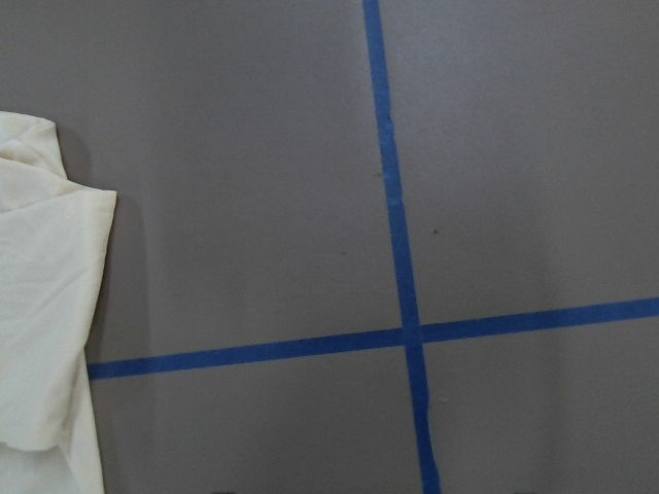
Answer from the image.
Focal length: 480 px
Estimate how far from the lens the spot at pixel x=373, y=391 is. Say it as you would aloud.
Eleven inches.

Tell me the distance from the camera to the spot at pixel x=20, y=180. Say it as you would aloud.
Twelve inches.

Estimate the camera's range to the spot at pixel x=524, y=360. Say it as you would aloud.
Ten inches.

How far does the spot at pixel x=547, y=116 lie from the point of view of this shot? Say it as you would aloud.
Eleven inches.

